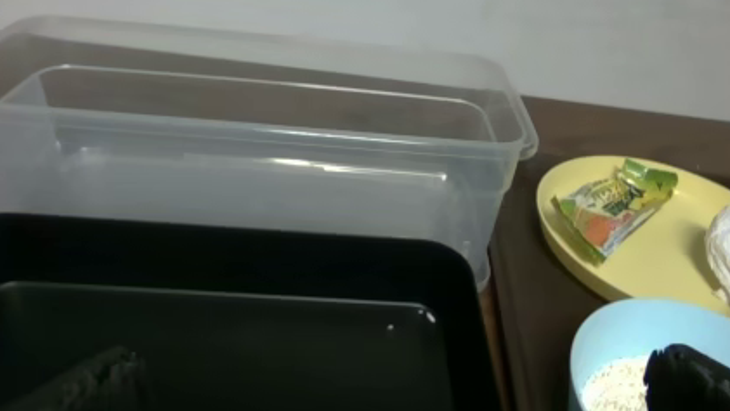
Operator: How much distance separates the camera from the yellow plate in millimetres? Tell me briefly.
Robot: About 375 millimetres.
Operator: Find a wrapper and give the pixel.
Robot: x=612, y=202
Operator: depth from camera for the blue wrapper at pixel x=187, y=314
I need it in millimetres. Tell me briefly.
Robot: I can't spot any blue wrapper.
